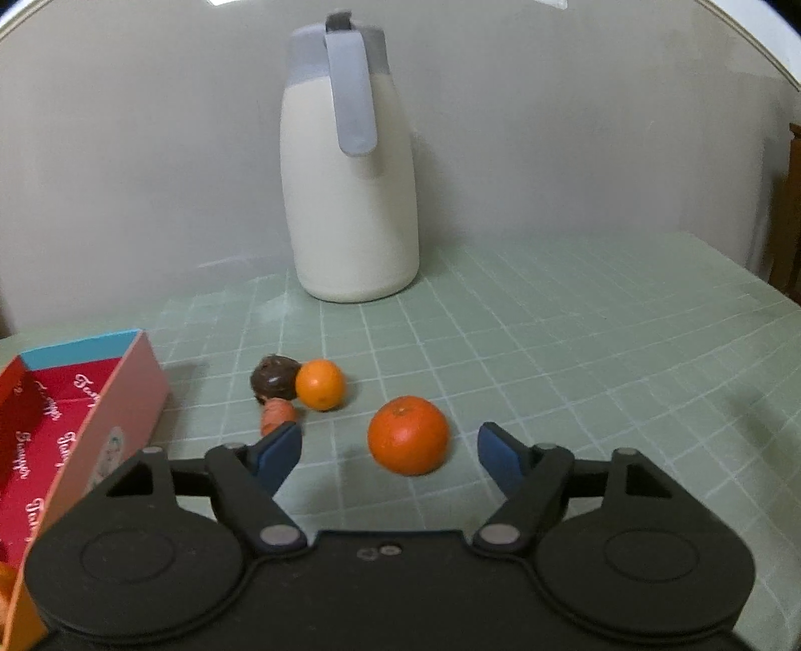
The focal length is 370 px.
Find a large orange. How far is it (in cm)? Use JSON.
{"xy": [408, 434], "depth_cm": 17.1}
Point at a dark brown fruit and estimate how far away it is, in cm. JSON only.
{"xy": [274, 384], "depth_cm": 22.9}
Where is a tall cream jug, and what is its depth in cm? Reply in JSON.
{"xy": [349, 166], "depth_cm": 27.4}
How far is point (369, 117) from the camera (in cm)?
22.4
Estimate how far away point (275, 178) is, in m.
0.408
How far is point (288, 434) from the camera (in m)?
0.126
